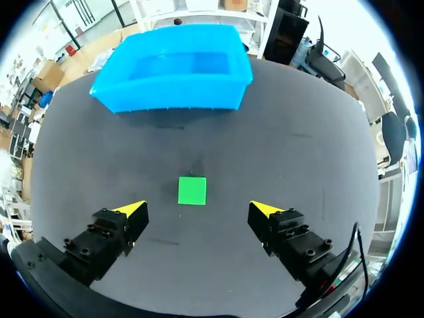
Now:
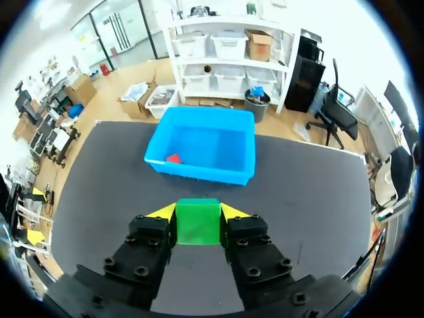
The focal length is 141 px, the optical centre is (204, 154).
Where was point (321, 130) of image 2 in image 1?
hidden
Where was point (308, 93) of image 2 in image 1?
[289, 47]
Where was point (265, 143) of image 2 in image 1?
[255, 64]
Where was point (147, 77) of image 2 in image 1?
[114, 43]
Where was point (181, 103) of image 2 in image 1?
hidden
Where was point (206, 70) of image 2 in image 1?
[176, 23]
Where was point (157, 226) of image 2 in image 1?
on the gripper
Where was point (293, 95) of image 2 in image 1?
[272, 50]
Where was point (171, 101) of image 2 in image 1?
hidden
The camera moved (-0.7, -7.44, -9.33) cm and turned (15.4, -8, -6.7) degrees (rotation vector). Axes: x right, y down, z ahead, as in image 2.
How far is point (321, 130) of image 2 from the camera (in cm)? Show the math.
In image 1: hidden, so can't triangulate
Depth by eye ≈ 119.7 cm
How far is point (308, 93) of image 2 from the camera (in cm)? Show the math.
In image 1: (289, 47)
Lens distortion: too large to triangulate
Depth by eye ≈ 111.0 cm
